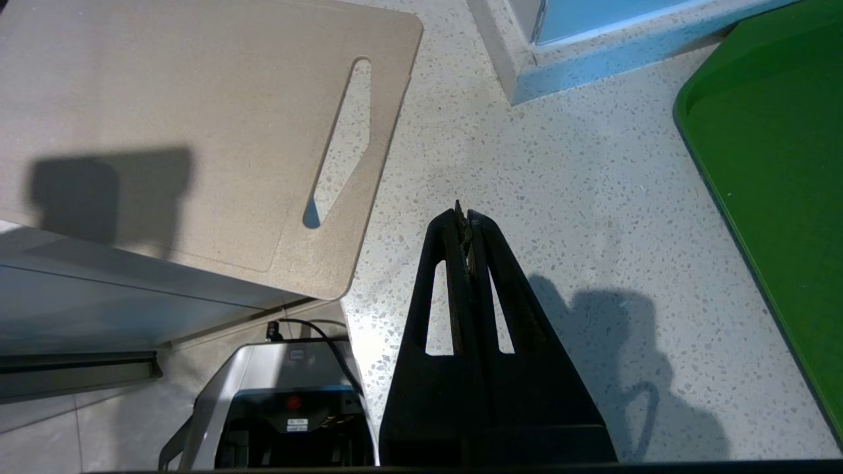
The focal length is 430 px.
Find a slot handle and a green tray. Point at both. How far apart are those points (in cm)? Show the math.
Slot handle: at (342, 145), depth ≈ 31.7 cm
Green tray: at (778, 152), depth ≈ 29.5 cm
Offset across the image ≈ 31.1 cm
Depth offset = 31.7 − 29.5 = 2.2 cm
Distance = √(offset across the image² + depth offset²) = √(31.1² + 2.2²) = 31.2 cm
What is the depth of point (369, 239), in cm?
30.7
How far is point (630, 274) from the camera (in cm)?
28.7
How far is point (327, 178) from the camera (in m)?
0.314
